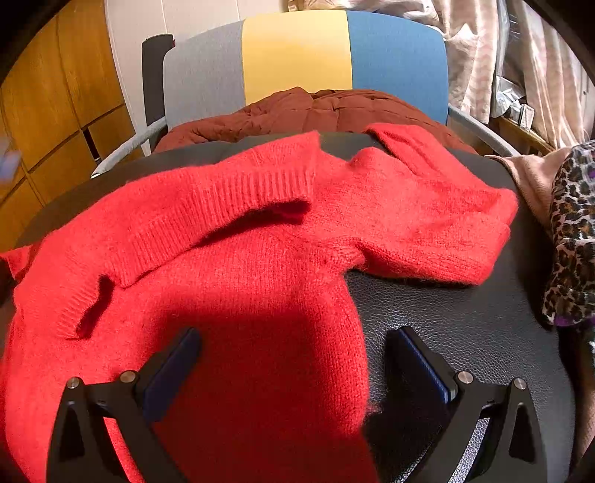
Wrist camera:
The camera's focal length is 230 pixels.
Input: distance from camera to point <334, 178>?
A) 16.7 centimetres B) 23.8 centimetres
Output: A) 16.7 centimetres
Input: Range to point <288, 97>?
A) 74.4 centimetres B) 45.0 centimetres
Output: B) 45.0 centimetres
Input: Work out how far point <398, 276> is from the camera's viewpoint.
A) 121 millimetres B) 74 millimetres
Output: A) 121 millimetres
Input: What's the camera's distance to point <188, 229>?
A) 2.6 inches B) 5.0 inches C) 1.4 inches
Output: B) 5.0 inches
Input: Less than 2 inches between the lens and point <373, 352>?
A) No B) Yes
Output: A) No
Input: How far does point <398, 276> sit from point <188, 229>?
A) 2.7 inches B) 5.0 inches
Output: B) 5.0 inches
